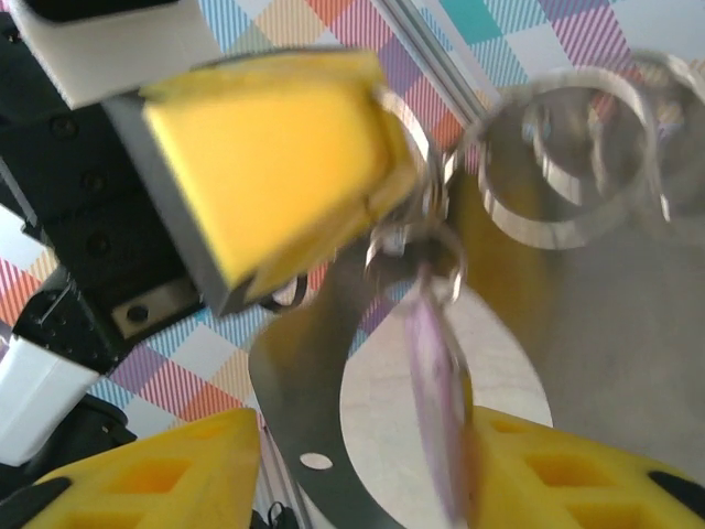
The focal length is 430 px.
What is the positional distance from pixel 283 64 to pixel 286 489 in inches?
29.76

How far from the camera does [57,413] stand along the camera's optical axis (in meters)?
0.293

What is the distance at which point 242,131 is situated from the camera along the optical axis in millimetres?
68

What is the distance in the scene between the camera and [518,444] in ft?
0.236

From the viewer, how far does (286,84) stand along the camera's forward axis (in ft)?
0.219

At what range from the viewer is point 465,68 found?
2.518ft

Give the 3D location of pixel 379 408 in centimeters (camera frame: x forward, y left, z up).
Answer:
(68.1, -5.1, -22.4)

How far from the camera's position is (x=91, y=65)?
4.43 inches

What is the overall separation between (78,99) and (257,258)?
8.0 cm

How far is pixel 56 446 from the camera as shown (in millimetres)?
379

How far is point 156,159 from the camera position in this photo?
8.0 cm

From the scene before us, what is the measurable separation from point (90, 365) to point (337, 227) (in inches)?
8.99

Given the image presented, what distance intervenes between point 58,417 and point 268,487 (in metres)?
0.536

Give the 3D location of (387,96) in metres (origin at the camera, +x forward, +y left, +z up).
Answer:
(0.063, -0.006, 0.025)

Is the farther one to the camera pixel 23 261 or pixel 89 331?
pixel 23 261

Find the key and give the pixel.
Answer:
(435, 376)

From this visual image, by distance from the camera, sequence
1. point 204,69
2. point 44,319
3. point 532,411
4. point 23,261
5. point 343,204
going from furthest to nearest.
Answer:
point 23,261 → point 532,411 → point 44,319 → point 204,69 → point 343,204

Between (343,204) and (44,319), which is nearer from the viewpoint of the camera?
(343,204)
